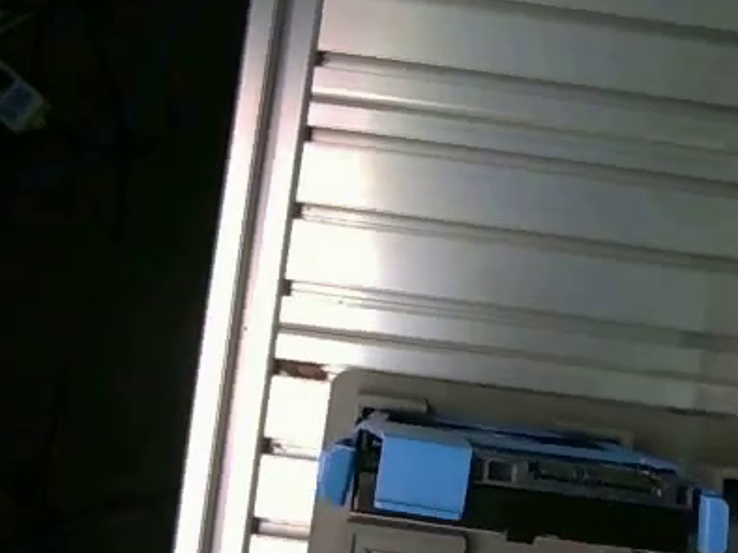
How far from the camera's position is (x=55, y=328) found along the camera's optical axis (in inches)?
48.06

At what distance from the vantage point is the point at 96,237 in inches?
48.68

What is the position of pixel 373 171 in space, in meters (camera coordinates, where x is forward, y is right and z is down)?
(0.383, 0.003, -0.053)

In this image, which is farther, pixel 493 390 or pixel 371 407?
pixel 493 390

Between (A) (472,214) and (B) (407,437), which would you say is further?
(A) (472,214)

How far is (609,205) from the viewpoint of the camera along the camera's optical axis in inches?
14.68

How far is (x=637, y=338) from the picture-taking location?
36.5 centimetres

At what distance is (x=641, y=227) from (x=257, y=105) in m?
0.205

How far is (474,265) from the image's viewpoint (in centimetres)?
37.4

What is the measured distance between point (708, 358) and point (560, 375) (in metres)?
0.077

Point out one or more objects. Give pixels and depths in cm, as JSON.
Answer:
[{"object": "bright blue rail", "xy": [420, 471], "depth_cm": 21.0}, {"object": "grey holder", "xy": [587, 411], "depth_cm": 35.9}]

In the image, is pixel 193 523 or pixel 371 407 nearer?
pixel 371 407

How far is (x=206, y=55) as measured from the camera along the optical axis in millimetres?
1267

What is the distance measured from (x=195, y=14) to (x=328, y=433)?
107.7cm

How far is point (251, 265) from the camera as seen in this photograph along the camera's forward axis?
0.389m

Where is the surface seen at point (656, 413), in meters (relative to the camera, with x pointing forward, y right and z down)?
(0.356, 0.144, 0.068)

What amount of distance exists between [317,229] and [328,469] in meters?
0.191

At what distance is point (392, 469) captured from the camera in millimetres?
210
